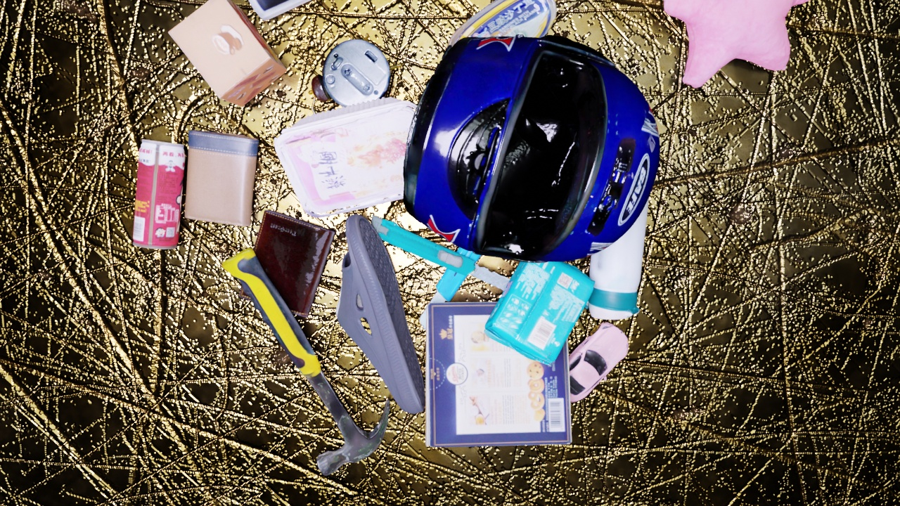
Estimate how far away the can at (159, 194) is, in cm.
81.5
